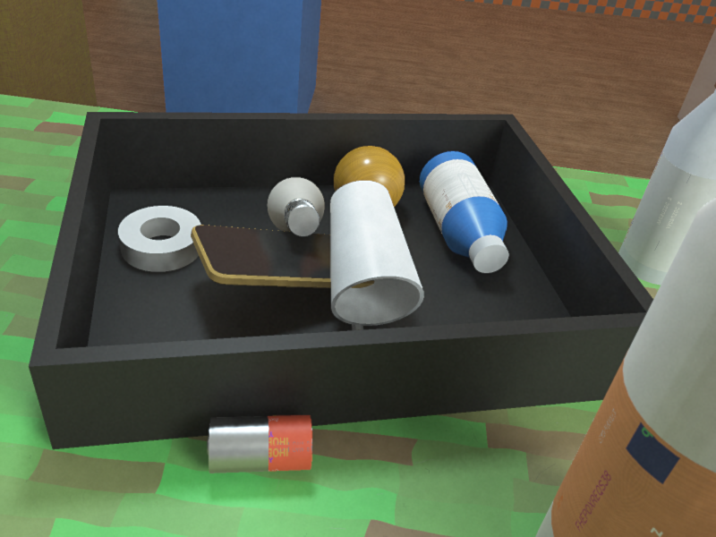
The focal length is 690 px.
What is the depth value of the battery at [259, 444]? A rough figure will do. Write numbers in words.
sixteen inches

Work out how far the bulb at [296, 206] is from the phone at [265, 257]. A rough figure will do. Write numbers in words.
two inches

the camera and the cup at [370, 257] less than 40 inches apart?
yep

Depth estimate for the bulb at [296, 206], please. A rough figure will do. Write numbers in words.
twenty-one inches

Depth estimate for the phone at [265, 257], please. A rough figure will do. Write numbers in words.
twenty inches

How far would I have to move to get from the cup at [370, 257] to the battery at [259, 444] in a straight line? A rough figure will do. Write numbers in words.
six inches

From the camera's point of view, which is nearer: the spot at [219, 308] or the spot at [380, 353]?
the spot at [380, 353]

